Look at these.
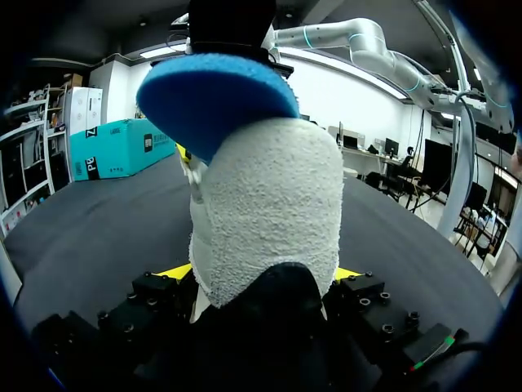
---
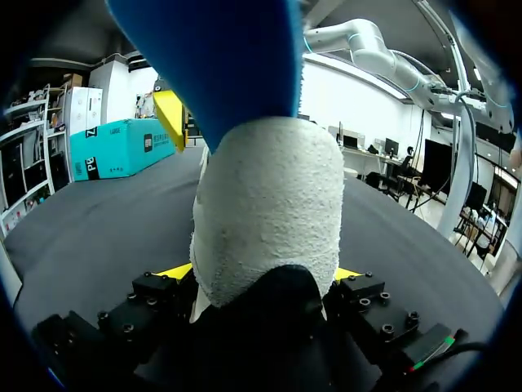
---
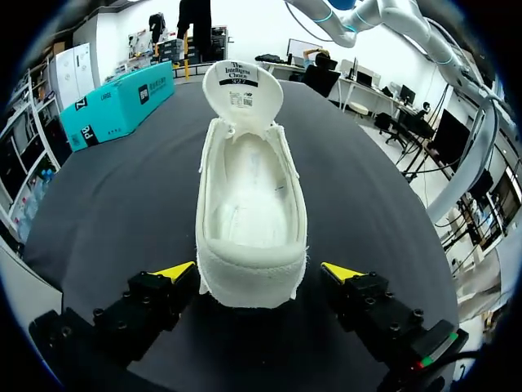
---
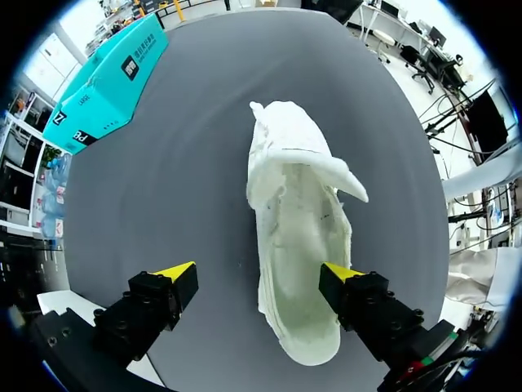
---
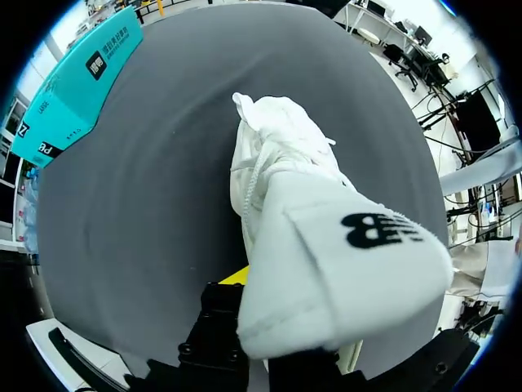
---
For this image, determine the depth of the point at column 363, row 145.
That's 0.20 m.

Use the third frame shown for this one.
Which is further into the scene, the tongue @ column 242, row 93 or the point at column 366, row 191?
The point at column 366, row 191 lies farther out.

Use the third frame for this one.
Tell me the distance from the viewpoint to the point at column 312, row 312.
It's 0.14 m away.

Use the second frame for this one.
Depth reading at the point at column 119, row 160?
Maybe 0.34 m.

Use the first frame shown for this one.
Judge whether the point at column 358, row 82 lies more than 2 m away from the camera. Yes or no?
yes

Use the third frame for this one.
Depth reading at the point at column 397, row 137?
2.20 m, roughly.

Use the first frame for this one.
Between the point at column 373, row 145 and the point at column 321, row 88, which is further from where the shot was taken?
The point at column 373, row 145 is more distant.

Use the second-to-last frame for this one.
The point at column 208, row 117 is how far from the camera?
0.26 m.

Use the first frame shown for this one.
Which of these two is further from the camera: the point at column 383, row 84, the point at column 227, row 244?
The point at column 383, row 84.

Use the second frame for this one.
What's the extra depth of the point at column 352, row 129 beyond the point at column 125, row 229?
Looks like 3.03 m.

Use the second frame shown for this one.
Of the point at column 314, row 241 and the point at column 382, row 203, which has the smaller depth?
Looks like the point at column 314, row 241.

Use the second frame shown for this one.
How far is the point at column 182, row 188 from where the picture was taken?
Its depth is about 0.31 m.

